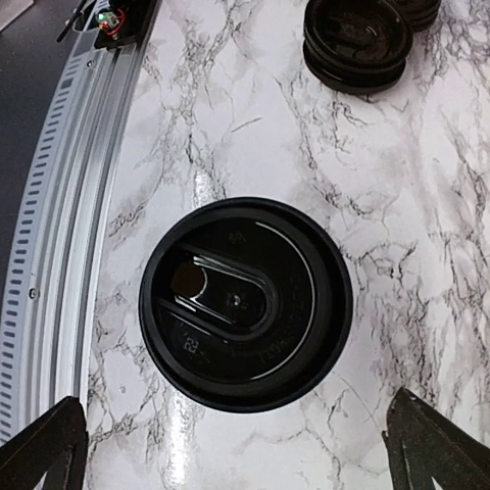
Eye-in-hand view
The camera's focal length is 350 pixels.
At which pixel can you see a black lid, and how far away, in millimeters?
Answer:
(245, 303), 124 mm
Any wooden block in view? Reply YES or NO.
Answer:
NO.
